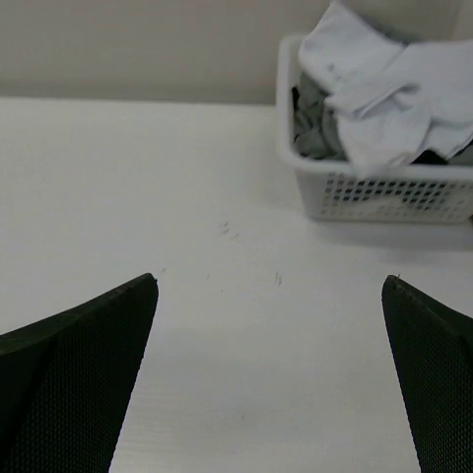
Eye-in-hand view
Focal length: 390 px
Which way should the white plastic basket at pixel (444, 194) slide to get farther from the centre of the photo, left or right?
right
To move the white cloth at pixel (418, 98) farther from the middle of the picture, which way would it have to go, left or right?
right
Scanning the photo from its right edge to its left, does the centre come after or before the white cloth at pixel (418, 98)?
after
